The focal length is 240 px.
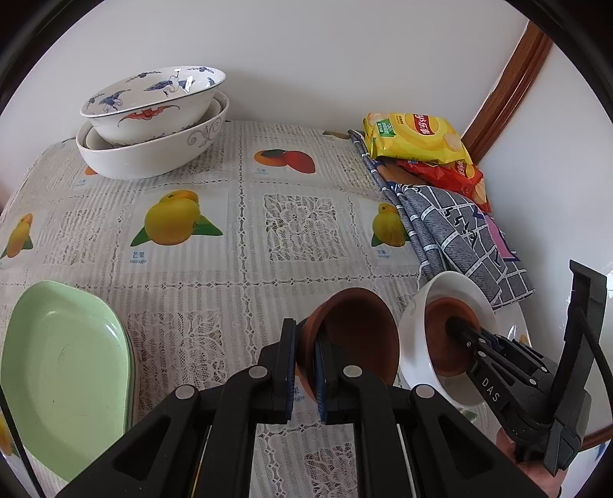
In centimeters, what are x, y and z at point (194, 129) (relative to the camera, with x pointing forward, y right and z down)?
(17.7, -10.1, -12.9)

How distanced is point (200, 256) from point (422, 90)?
0.510 meters

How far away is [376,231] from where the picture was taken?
0.884 feet

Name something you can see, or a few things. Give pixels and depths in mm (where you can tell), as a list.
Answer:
- green plate (65, 367)
- tablecloth (245, 215): 225 mm
- yellow chip bag (413, 134): 305 mm
- crane-painted bowl (153, 99): 220 mm
- red chip bag (459, 176): 333 mm
- brown clay dish (352, 337): 129 mm

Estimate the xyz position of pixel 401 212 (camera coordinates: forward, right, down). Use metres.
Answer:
(0.285, 0.130, -0.071)

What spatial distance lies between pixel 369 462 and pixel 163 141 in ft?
0.802

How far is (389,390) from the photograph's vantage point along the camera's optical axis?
0.232 ft

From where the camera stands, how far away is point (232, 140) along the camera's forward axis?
29.3cm

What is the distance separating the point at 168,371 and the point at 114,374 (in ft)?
0.141

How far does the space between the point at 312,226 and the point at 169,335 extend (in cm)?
17.2

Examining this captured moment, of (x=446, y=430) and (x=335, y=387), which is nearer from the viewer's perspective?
(x=446, y=430)

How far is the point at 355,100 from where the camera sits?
0.350m

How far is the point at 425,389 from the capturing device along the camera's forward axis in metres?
0.063

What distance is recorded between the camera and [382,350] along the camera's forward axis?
12.4 centimetres

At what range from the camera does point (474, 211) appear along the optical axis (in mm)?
292

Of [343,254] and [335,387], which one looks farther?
[343,254]

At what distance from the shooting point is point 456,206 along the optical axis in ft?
0.930

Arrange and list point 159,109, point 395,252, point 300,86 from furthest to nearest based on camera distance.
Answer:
point 300,86
point 395,252
point 159,109
